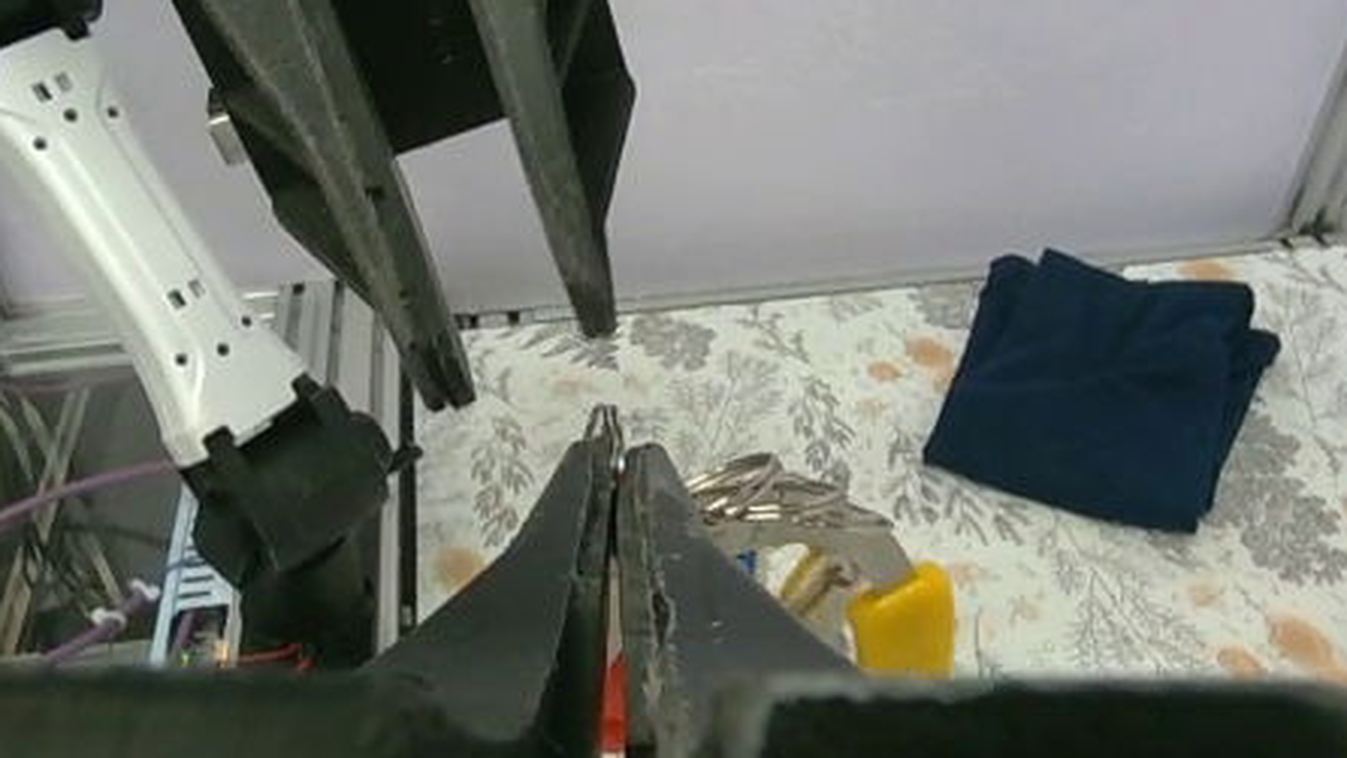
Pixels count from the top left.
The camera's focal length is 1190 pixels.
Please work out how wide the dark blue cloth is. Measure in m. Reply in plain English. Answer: 0.172 m wide.
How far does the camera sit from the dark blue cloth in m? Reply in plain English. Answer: About 0.716 m.
